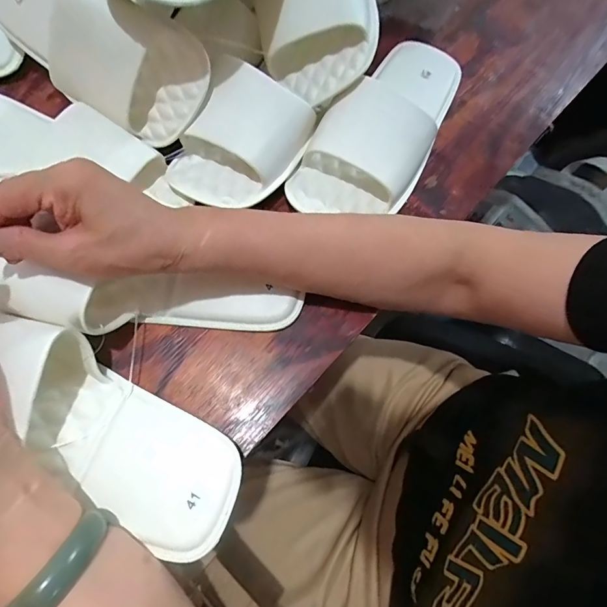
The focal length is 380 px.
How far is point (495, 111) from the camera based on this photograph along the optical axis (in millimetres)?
412

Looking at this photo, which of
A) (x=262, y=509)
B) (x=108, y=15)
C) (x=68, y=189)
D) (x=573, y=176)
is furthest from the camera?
(x=573, y=176)

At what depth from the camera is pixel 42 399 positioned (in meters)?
0.28

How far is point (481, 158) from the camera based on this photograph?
1.275 feet

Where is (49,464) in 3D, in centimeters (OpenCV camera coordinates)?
(-17.5, 11.1, 26.5)

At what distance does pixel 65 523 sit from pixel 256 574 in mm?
263

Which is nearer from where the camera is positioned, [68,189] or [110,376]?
[68,189]

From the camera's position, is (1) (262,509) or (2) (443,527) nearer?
(2) (443,527)

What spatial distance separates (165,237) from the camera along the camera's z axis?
0.24m

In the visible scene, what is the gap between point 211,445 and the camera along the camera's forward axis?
0.27 metres

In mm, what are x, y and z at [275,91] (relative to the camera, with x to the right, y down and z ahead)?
(-24, -177, 321)

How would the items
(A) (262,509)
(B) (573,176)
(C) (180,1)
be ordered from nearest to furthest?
1. (C) (180,1)
2. (A) (262,509)
3. (B) (573,176)

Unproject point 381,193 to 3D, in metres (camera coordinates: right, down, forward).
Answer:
(0.070, -0.098, 0.345)

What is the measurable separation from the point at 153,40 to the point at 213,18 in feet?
0.18

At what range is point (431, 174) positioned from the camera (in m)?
0.37

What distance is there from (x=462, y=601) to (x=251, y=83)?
0.40 meters

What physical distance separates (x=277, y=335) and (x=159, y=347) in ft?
0.31

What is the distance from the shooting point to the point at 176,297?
0.32 m

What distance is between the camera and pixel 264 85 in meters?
0.32

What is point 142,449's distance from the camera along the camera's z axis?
10.57 inches

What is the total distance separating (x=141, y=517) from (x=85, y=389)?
9.9 cm

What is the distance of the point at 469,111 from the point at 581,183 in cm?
53.6

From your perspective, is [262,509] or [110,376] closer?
[110,376]
